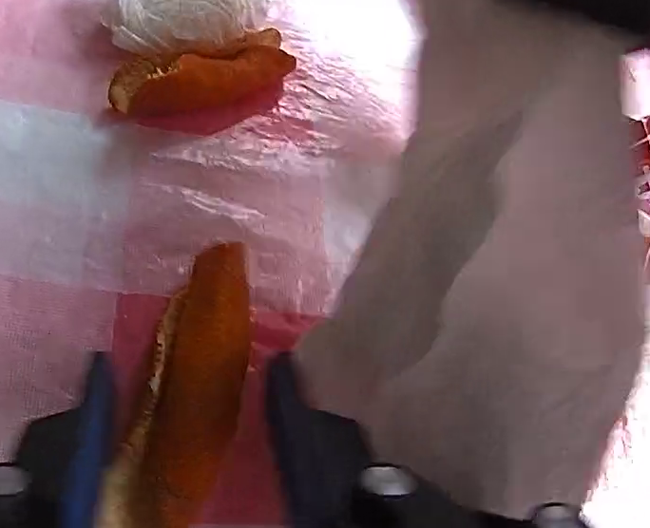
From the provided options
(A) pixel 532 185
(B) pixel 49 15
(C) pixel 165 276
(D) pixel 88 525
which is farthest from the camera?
(B) pixel 49 15

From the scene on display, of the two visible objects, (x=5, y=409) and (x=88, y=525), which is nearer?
(x=88, y=525)

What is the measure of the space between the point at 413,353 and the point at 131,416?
6.1 centimetres

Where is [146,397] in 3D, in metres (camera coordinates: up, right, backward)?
(-0.030, -0.038, -0.122)

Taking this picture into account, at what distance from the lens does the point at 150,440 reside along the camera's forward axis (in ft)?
0.376

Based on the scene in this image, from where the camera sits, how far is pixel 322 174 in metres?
0.181

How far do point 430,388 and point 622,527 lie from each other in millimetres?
114

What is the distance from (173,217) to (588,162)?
10.4 cm

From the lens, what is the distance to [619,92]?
0.336 ft

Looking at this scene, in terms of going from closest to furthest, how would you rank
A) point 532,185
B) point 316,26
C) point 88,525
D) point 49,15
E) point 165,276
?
point 88,525, point 532,185, point 165,276, point 49,15, point 316,26

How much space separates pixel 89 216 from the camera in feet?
0.468

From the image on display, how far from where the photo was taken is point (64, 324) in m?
0.127

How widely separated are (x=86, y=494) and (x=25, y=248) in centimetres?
7.5

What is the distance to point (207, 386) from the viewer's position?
0.123 m

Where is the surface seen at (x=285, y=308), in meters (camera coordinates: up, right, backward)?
(-0.012, -0.010, -0.153)

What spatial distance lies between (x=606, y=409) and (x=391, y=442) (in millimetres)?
44

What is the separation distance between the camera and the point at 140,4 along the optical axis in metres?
0.170

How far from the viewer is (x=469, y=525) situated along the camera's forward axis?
0.266 ft

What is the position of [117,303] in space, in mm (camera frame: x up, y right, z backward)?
(-10, -50, -135)

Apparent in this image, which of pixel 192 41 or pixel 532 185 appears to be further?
pixel 192 41

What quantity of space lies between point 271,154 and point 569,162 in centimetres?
9.8

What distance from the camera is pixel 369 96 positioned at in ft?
0.687

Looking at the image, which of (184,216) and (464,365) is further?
(184,216)
